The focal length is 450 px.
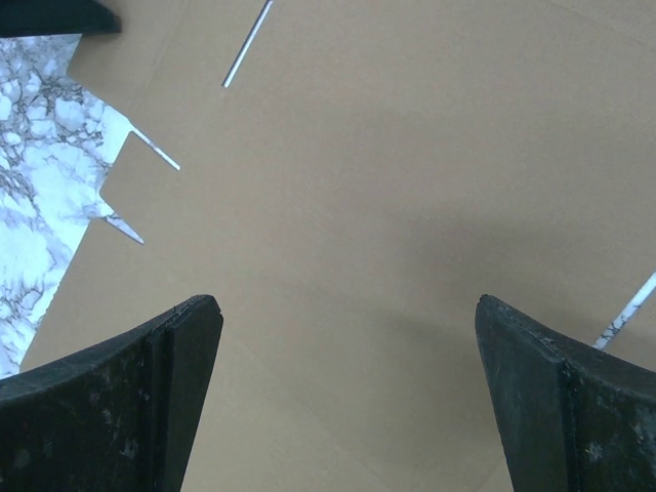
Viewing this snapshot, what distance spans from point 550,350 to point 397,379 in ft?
0.48

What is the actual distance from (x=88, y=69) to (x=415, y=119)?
0.27m

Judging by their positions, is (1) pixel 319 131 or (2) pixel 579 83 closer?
(2) pixel 579 83

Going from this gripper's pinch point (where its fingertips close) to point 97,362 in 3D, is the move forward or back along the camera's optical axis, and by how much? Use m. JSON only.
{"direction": "back", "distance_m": 0.058}

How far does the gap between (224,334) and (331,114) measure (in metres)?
0.15

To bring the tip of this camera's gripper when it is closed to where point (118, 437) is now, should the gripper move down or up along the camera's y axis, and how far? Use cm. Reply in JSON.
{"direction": "down", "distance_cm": 1.8}

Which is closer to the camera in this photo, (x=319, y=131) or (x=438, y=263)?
(x=438, y=263)

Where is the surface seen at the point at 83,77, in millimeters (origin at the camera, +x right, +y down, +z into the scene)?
(-187, -130, 355)

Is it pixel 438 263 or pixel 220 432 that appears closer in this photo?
pixel 438 263

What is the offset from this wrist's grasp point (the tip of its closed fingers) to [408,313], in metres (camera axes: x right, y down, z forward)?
(0.035, 0.015, 0.077)

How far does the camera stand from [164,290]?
307mm

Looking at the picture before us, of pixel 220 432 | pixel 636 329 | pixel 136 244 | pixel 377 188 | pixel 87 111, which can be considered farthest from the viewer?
pixel 87 111

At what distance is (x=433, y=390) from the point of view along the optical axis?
8.58 inches

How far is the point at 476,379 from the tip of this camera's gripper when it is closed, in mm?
99

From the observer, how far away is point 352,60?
0.25m

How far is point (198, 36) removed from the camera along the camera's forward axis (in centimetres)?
30.1

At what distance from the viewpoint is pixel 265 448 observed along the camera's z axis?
0.26 meters

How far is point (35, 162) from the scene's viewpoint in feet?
1.25

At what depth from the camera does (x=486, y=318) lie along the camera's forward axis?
13.1 centimetres

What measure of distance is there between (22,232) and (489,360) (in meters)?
0.40

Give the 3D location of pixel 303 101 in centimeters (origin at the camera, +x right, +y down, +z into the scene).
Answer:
(-1.3, -8.3, 26.0)

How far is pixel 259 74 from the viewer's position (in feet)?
0.90

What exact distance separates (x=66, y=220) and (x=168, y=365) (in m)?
0.30

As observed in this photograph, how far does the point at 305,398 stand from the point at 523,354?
17.3cm

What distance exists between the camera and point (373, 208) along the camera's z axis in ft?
0.78

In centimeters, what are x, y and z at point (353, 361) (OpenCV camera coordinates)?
(1.4, 6.2, 23.9)

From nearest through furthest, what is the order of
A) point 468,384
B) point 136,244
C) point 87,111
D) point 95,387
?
point 95,387 < point 468,384 < point 136,244 < point 87,111
